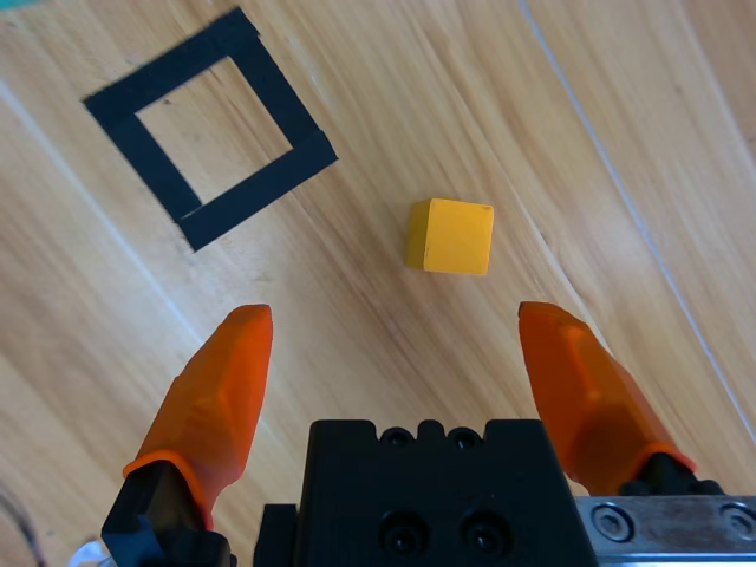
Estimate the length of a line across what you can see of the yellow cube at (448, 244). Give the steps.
Physical size ≈ 4.0 cm
Edges: (446, 273), (452, 200)
Size in pixels = √((452 - 446)² + (273 - 200)²) = 73 px
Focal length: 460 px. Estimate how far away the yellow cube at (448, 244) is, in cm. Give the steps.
Distance from the camera = focal length · physical size / size in pixels = 460 · 4.0 / 73 = 25.2 cm
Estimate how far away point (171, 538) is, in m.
0.079
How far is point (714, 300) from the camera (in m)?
0.339
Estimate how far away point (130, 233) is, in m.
0.264
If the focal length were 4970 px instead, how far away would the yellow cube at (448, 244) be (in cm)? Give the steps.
Distance from the camera = focal length · physical size / size in pixels = 4970 · 4.0 / 73 = 272.3 cm
